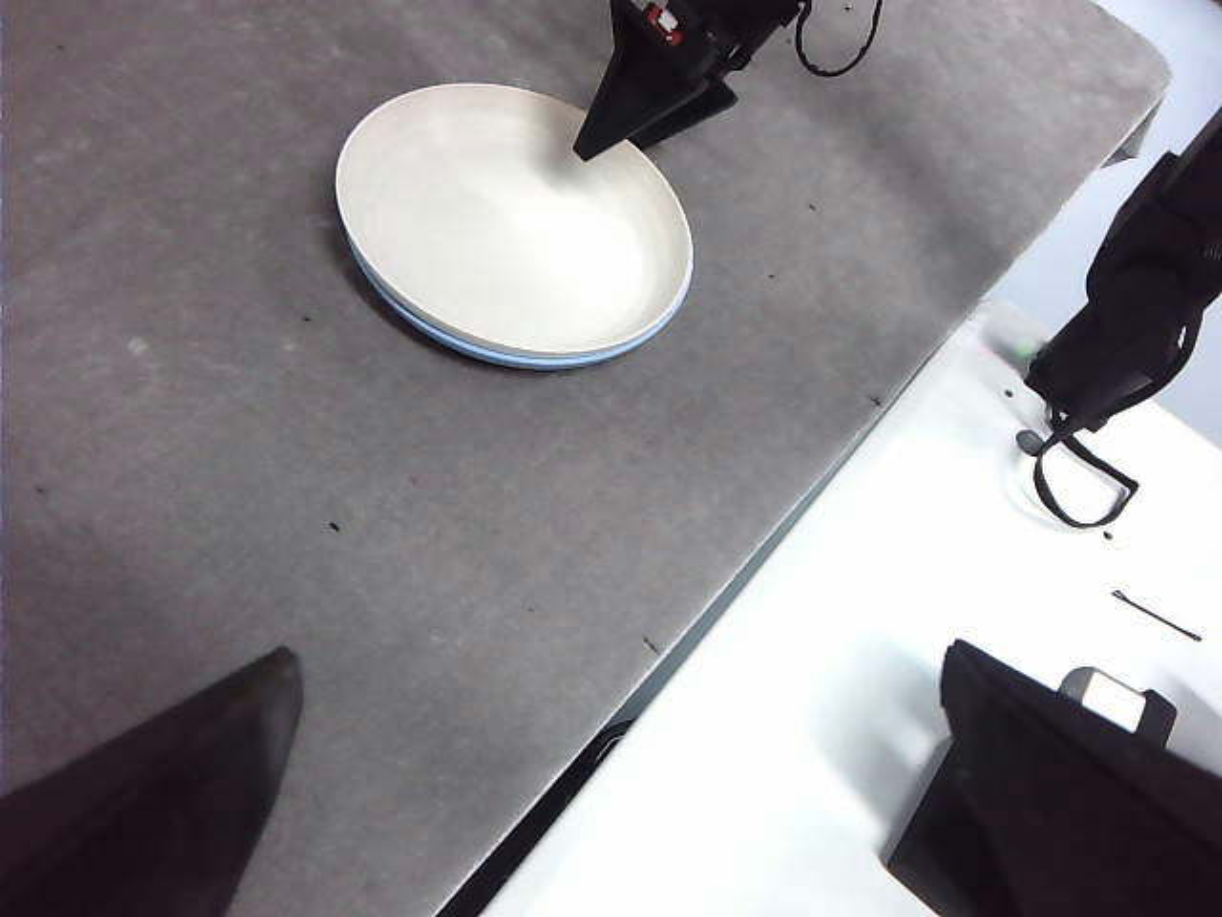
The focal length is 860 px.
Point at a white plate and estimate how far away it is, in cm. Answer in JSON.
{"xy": [527, 249], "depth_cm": 50.5}
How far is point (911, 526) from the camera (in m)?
0.481
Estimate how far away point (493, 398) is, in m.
0.458
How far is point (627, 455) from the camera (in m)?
0.461
